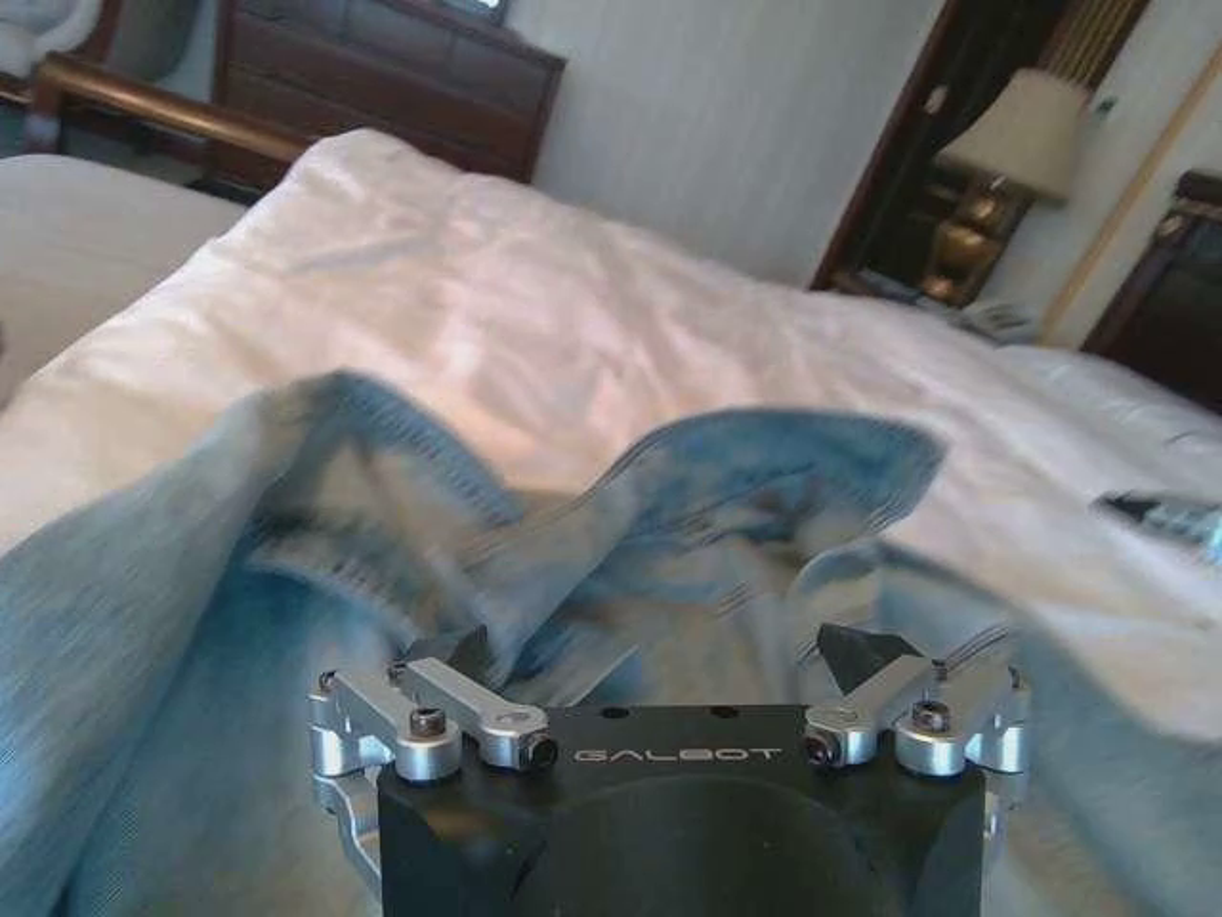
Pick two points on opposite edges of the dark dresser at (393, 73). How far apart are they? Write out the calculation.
Physical size ≈ 114.1 cm
Edge pixels: (219, 34), (550, 108)
Size in pixels = √((550 - 219)² + (108 - 34)²) = 339 px
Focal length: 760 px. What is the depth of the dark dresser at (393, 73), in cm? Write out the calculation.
Depth = focal length · physical size / size in pixels = 760 · 114.1 / 339 = 255.8 cm
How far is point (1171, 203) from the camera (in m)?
2.04
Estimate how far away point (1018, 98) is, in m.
2.29
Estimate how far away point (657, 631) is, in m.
0.45
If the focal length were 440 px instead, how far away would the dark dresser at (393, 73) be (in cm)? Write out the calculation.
Depth = focal length · physical size / size in pixels = 440 · 114.1 / 339 = 148.1 cm
